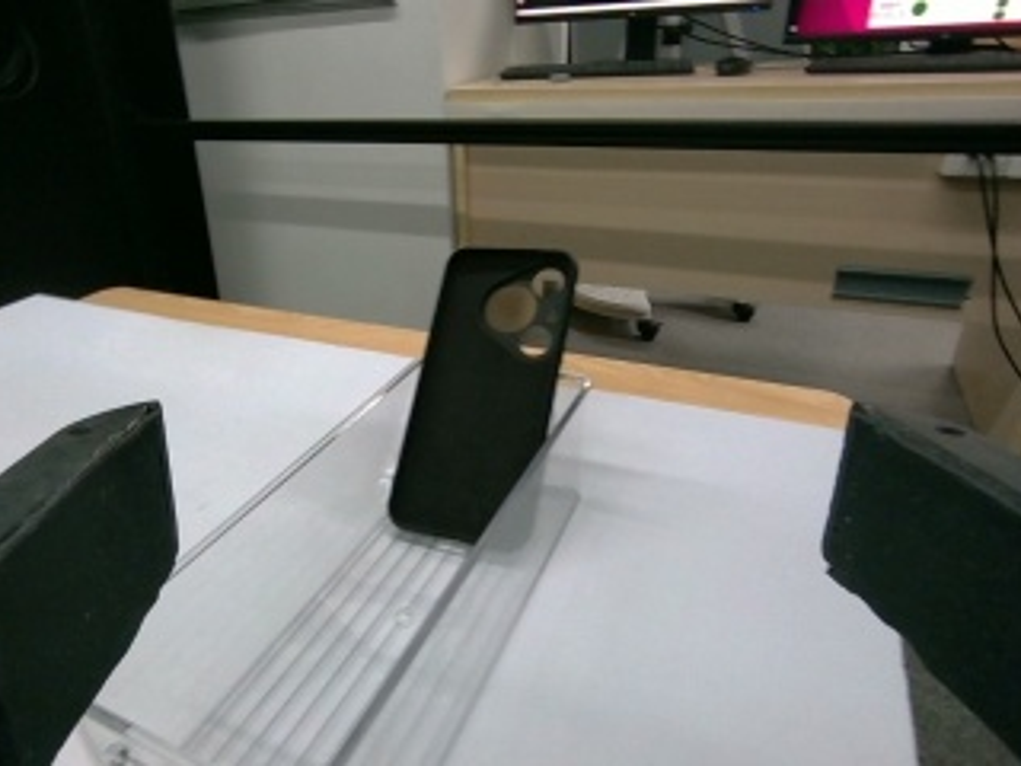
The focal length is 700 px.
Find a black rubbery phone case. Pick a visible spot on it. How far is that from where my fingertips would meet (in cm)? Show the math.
Where the fingertips would meet: at (489, 422), depth ≈ 11.2 cm
Black rubbery phone case: at (486, 384), depth ≈ 37.7 cm
Ahead = object depth - fingertip depth = 37.7 - 11.2 = 26.5 cm
Right of the fingertips ≈ 1.9 cm
Down from the fingertips ≈ -0.5 cm
Straight-line distance = √(ahead² + right² + down²) = √(26.5² + 1.9² + (-0.5)²) = 26.6 cm
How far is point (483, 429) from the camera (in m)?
0.369
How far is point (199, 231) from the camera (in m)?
1.660
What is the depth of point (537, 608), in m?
0.315
